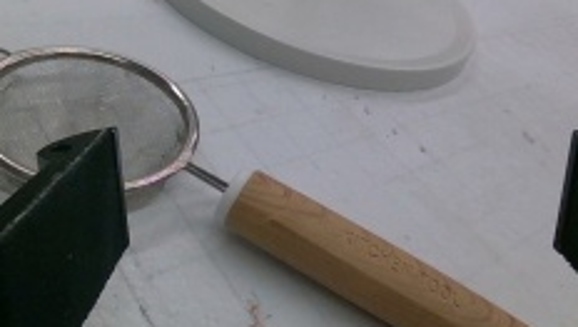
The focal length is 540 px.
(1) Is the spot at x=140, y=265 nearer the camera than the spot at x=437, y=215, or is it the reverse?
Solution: the spot at x=140, y=265
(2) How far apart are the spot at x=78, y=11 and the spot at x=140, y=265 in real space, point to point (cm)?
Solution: around 13.6cm
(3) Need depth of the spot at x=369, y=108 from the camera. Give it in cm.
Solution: around 25.2cm
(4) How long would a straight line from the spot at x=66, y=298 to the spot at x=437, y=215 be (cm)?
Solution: around 16.4cm
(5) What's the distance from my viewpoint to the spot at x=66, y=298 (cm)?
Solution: around 7.4cm
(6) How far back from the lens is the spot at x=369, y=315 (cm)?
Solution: around 16.8cm
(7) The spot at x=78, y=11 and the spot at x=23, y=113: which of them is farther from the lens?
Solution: the spot at x=78, y=11
